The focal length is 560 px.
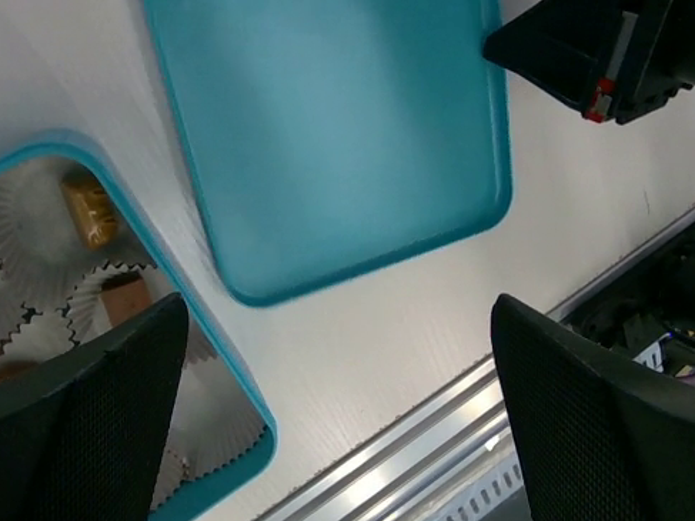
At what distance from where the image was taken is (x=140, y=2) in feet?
0.814

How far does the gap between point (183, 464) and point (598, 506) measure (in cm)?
24.9

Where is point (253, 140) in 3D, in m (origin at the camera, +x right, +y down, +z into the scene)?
(-0.048, -0.062, 0.287)

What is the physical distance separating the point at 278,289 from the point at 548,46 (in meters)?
0.193

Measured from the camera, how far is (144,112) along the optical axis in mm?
263

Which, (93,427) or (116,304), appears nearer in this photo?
(93,427)

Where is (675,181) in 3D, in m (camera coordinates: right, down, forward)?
(0.249, -0.060, 0.418)

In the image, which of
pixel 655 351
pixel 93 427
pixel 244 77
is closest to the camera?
pixel 93 427

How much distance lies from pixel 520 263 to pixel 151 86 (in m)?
0.257

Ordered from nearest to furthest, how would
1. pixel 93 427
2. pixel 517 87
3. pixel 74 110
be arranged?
pixel 93 427, pixel 74 110, pixel 517 87

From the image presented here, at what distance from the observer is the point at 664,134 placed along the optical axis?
15.76 inches

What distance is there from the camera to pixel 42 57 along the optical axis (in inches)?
9.46

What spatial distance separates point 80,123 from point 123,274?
7.2 cm

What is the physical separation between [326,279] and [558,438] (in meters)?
0.229

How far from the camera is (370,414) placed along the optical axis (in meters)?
0.371

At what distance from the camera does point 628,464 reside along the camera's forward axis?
0.080 m

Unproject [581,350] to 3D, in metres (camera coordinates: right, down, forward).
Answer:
(0.044, 0.017, 0.104)

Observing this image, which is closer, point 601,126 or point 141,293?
point 141,293

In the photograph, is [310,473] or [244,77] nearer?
[244,77]

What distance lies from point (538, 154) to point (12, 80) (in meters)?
0.296

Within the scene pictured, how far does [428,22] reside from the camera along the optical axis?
0.305 m

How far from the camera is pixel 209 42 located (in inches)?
10.41

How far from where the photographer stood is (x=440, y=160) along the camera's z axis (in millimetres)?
334
